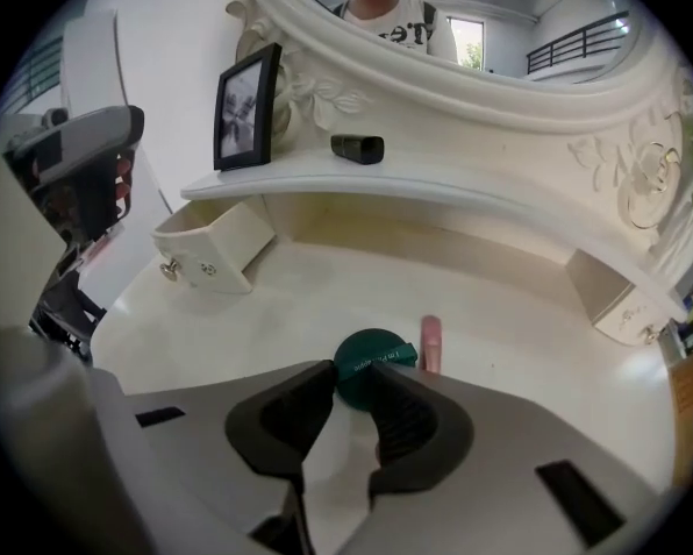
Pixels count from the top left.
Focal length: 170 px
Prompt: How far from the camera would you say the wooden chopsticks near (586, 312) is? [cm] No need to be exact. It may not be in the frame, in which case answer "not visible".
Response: not visible

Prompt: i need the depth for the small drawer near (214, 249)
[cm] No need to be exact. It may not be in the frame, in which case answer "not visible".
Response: 12

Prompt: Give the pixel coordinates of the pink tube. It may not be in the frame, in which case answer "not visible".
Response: (431, 342)

